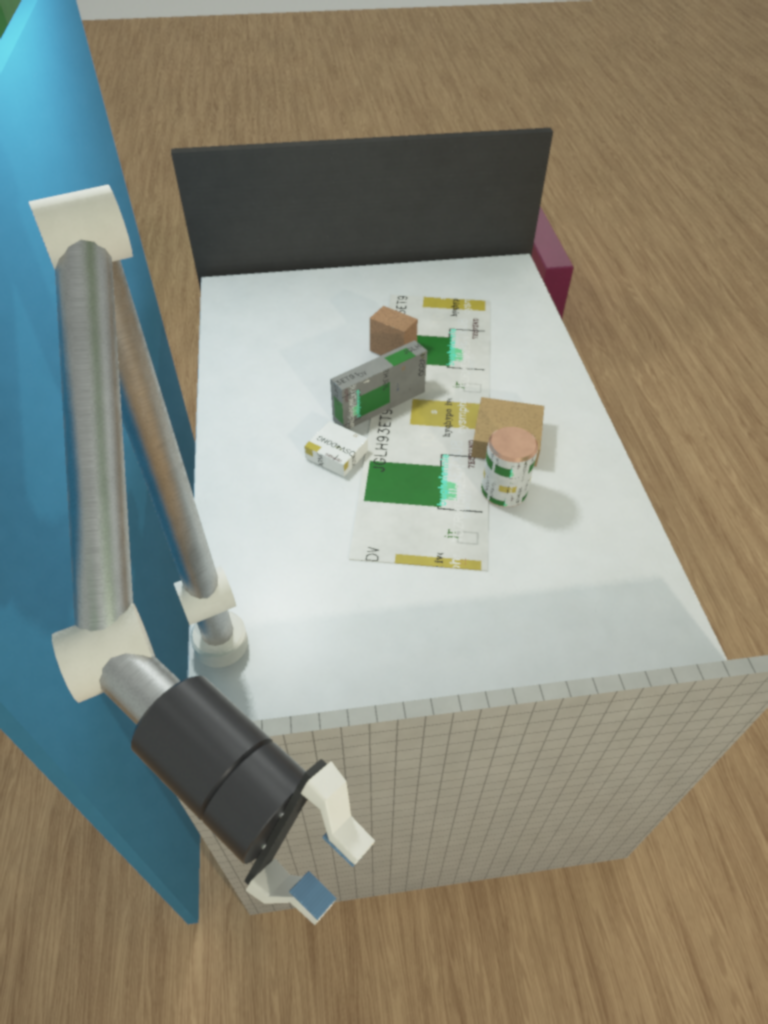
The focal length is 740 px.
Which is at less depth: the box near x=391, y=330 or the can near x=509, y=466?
the can
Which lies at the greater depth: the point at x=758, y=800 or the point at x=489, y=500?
the point at x=758, y=800
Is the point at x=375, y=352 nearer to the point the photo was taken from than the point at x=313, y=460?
no
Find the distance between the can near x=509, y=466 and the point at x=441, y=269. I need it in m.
~0.69 m
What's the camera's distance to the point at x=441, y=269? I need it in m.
~1.59 m
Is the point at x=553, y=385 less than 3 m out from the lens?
yes
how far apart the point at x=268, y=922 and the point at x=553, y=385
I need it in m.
~1.13 m
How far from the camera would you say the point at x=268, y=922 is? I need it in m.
~1.38 m
